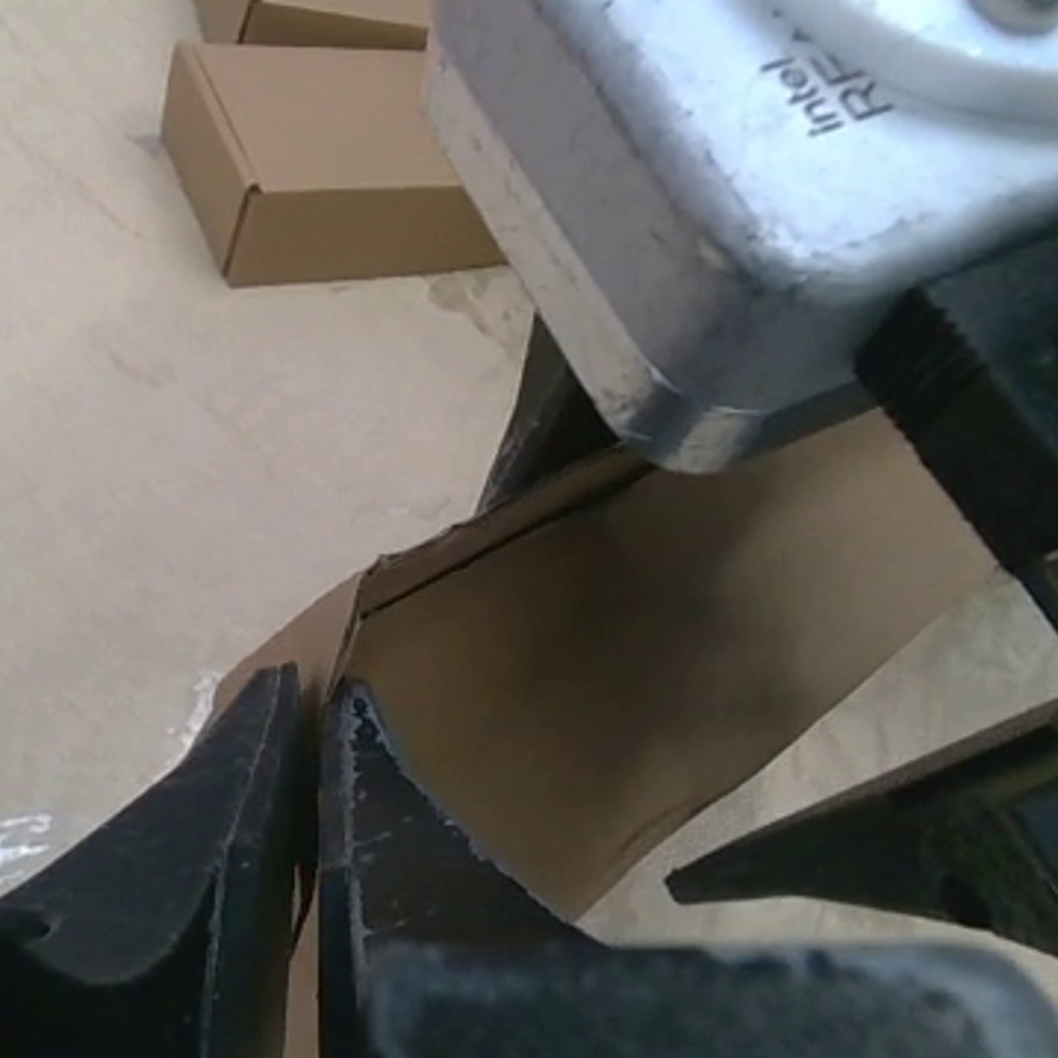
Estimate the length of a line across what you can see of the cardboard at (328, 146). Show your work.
Real size ≈ 10.5 cm
Edge pixels: (323, 50), (335, 279)
Apparent size = √((335 - 323)² + (279 - 50)²) = 229 px
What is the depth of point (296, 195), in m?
0.464
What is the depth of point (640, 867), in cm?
39.9
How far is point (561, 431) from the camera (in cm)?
19.6
